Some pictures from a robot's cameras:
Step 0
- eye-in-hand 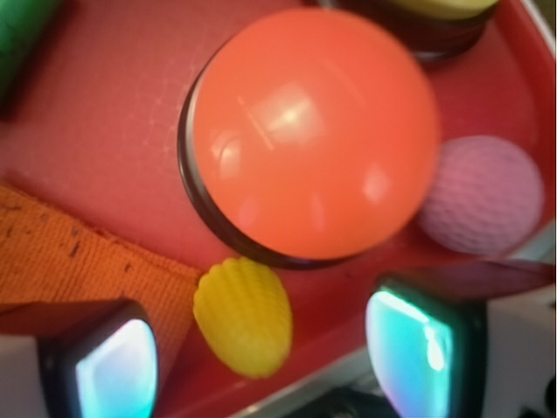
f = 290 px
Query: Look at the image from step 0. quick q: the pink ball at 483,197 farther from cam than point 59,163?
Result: no
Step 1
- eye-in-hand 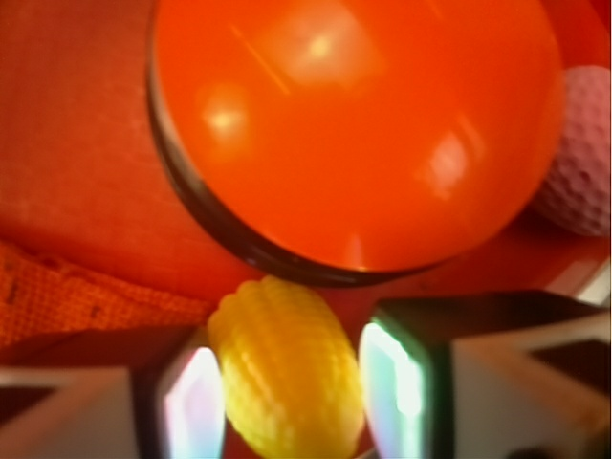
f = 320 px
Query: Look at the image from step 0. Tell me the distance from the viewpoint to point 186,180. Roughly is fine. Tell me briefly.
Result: Approximately 0.09 meters.
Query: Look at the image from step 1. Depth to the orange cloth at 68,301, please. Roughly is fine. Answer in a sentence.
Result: That's 0.07 meters.
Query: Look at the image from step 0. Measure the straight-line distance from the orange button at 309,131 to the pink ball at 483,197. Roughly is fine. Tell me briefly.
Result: Roughly 0.05 meters in a straight line.
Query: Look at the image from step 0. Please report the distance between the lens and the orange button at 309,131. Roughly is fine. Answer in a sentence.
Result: Its depth is about 0.07 meters.
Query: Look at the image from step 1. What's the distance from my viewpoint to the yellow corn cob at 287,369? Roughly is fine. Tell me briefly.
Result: About 0.05 meters.
